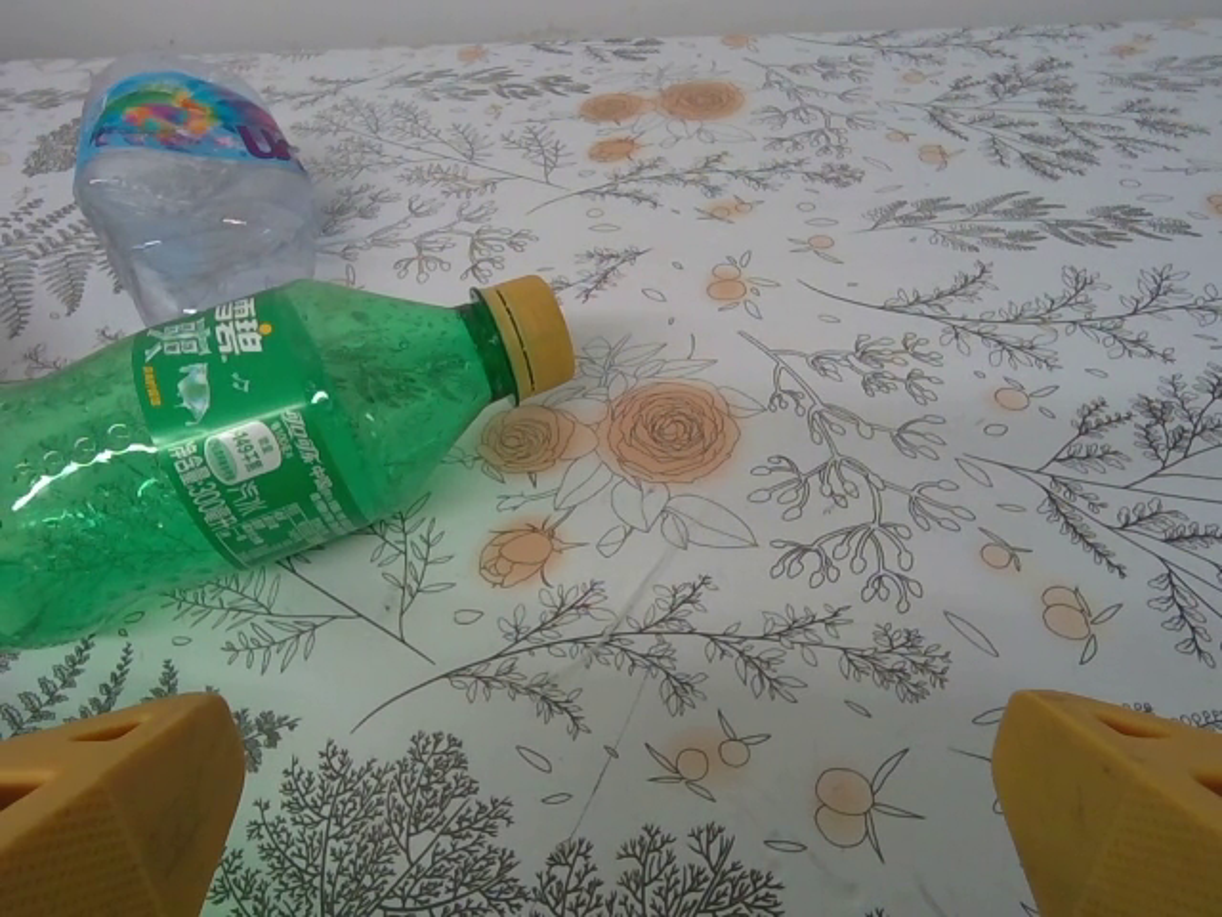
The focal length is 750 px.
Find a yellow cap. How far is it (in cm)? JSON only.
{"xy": [535, 337], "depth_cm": 18.7}
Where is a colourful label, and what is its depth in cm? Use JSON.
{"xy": [176, 111], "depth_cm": 25.3}
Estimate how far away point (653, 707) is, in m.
0.163
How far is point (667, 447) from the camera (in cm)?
21.0
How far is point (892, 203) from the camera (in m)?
0.277
